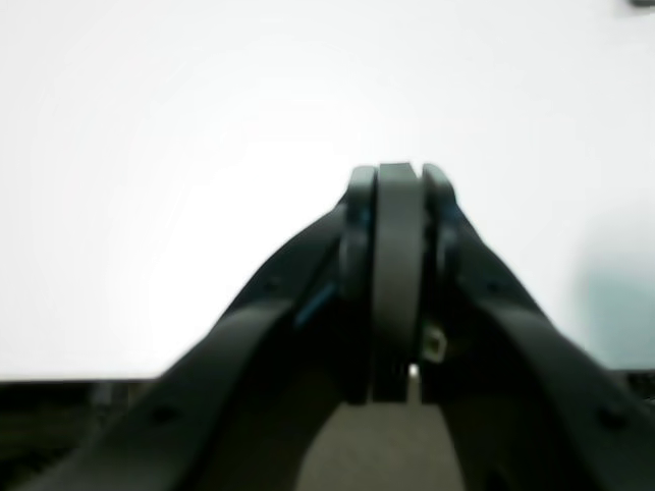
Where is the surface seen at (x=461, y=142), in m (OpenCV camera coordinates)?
(0.056, -0.043, 0.224)

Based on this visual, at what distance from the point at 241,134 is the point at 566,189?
146 mm

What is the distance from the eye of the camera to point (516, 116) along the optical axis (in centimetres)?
21.8

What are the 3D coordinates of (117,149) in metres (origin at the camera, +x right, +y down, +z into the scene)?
(-0.101, -0.047, 0.286)

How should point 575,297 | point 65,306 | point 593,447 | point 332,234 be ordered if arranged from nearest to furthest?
1. point 593,447
2. point 332,234
3. point 575,297
4. point 65,306

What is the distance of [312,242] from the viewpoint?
0.324 ft

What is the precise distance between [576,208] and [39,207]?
0.841ft

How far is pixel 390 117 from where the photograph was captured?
23.6 cm

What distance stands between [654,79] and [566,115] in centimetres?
3.6

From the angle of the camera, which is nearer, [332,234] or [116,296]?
[332,234]

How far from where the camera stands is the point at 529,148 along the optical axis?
0.706 ft

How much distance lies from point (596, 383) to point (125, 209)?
0.251m

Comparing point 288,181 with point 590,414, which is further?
point 288,181

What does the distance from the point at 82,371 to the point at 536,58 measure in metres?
0.244

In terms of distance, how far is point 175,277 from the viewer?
0.262m

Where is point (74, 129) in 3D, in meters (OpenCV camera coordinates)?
(-0.126, -0.059, 0.296)

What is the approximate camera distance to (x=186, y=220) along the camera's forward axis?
0.265 metres

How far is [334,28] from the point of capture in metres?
0.252

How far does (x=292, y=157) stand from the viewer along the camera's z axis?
0.250 m

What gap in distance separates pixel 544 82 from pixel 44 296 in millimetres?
252

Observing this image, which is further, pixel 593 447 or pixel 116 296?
pixel 116 296

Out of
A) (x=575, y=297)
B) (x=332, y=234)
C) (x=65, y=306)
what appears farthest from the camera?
(x=65, y=306)

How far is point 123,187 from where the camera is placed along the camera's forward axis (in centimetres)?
28.1
